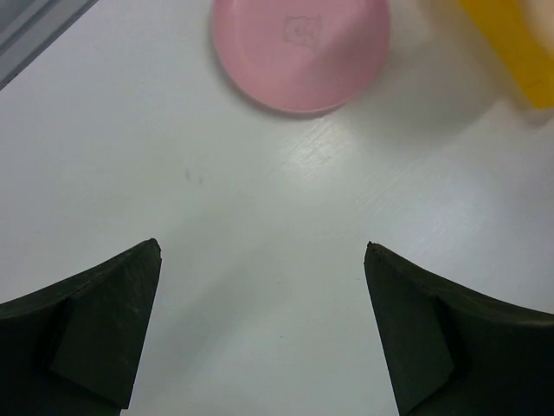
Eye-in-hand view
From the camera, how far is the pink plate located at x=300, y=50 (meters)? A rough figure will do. Approx. 0.39 m
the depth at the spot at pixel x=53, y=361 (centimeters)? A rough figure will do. Approx. 8 cm
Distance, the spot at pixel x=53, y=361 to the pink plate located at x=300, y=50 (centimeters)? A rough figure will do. Approx. 39 cm
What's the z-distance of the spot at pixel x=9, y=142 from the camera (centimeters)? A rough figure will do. Approx. 39 cm
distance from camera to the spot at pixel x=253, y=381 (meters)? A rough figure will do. Approx. 0.42 m
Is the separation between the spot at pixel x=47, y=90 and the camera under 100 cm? Yes
